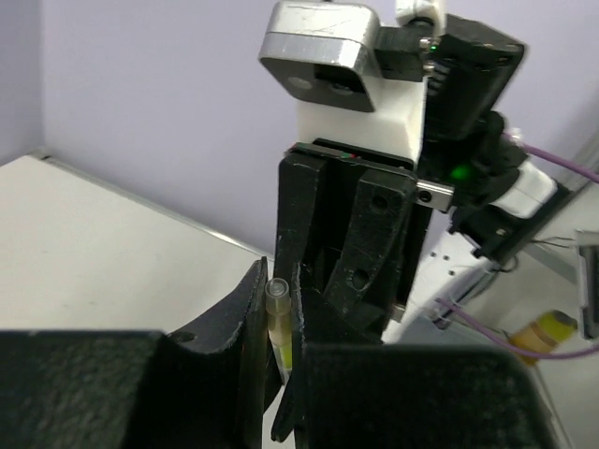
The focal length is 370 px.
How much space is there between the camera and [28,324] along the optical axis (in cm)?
51.5

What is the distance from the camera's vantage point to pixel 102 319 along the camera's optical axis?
56.5 centimetres

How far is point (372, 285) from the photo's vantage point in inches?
6.96

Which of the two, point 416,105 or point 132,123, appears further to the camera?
point 132,123

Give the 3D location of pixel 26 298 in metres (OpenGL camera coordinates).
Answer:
(-0.406, -0.108, -0.541)

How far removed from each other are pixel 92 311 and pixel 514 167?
593mm

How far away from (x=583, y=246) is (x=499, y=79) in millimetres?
523

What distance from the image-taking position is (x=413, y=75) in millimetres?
139

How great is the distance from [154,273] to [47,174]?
333 mm

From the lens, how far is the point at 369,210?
0.495 feet

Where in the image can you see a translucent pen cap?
[277,309]

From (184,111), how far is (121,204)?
0.783 feet

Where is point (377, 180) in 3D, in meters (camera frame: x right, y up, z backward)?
(0.032, 0.019, -0.149)

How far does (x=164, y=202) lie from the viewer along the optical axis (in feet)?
2.810

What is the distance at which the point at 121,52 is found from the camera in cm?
68.7

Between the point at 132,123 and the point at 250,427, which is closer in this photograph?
the point at 250,427

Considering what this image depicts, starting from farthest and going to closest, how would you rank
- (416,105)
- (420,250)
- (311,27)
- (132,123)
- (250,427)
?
(132,123) > (420,250) > (416,105) > (311,27) > (250,427)

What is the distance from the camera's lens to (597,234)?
23.37 inches
